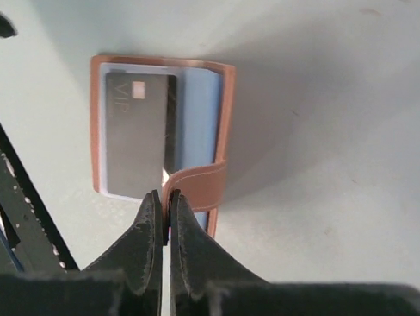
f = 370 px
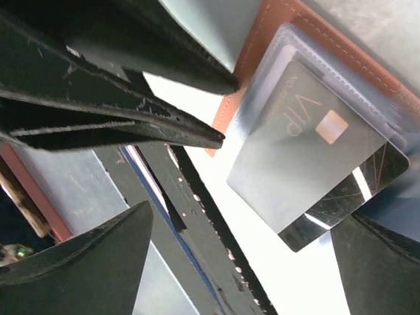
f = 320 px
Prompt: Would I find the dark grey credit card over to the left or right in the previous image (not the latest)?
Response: left

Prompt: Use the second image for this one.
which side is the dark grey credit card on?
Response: right

